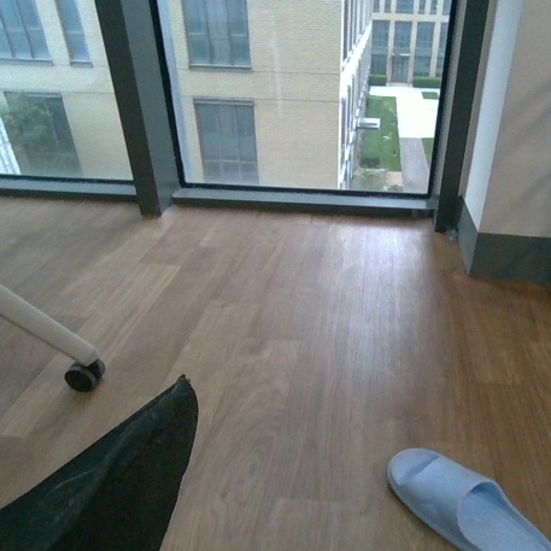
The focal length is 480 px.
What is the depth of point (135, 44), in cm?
130.0
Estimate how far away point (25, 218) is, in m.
1.430
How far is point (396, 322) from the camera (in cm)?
96.3
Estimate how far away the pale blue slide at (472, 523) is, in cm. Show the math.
Physical size ≈ 9.0 cm
Edge pixels: (455, 545), (500, 488)
Size in pixels = sqrt((500 - 455)^2 + (545 - 488)^2) = 73 px
Depth = focal length * physical size / size in pixels = 480 * 9.0 / 73 = 59.2 cm
